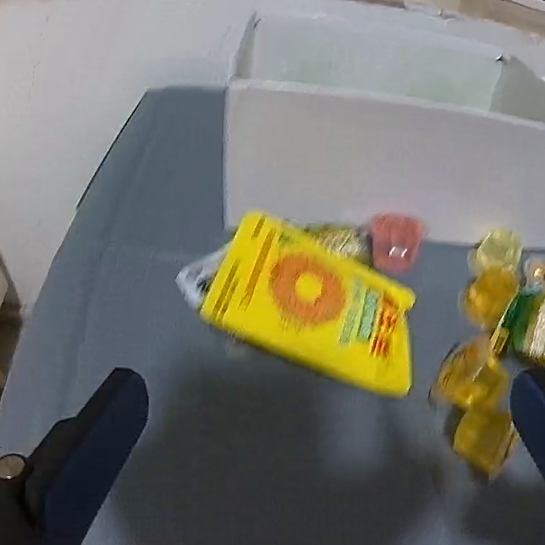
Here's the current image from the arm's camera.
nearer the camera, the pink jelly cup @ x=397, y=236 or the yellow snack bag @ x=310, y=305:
the yellow snack bag
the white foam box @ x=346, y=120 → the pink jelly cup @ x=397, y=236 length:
9.6 cm
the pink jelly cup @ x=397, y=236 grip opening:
3.7 cm
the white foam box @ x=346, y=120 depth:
27.4 cm
